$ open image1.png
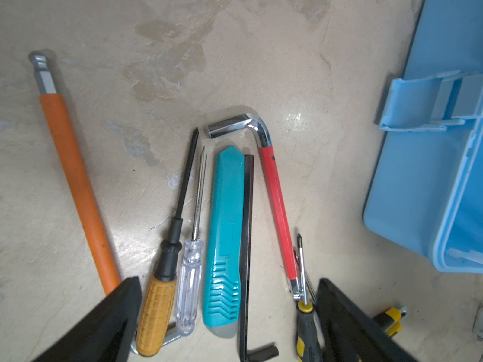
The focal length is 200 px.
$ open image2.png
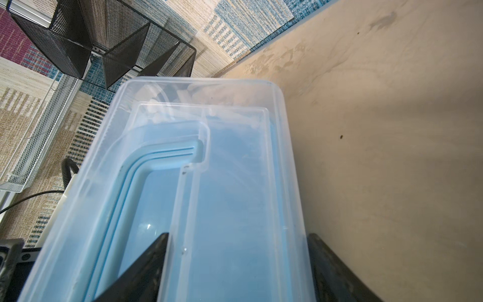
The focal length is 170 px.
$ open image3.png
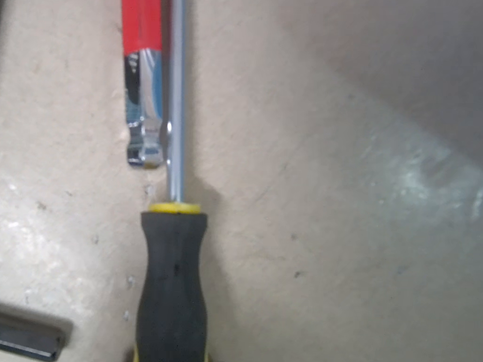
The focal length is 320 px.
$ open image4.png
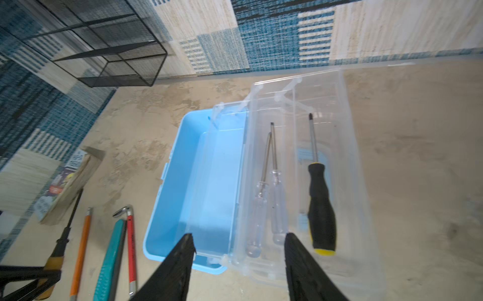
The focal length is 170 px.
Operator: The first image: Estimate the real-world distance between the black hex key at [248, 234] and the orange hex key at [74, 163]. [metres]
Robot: 0.136 metres.
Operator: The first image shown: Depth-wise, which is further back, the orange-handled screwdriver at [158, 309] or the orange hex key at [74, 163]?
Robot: The orange-handled screwdriver.
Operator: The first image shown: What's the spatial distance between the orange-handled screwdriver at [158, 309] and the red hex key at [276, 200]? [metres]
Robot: 0.121 metres.
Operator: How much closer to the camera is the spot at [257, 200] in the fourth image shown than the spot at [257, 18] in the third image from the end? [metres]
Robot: 0.147 metres.
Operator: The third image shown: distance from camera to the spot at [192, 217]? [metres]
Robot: 0.078 metres.
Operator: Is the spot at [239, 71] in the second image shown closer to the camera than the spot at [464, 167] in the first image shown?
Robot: No.
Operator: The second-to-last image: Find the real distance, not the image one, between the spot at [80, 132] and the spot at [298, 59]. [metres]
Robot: 0.065 metres.
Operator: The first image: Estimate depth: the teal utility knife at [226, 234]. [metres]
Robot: 0.165 metres.
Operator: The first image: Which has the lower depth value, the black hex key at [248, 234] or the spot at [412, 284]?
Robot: The black hex key at [248, 234].
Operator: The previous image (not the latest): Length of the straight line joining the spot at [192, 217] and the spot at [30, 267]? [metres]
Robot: 0.053 metres.
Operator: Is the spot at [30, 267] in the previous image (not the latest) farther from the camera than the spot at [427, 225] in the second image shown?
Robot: No.
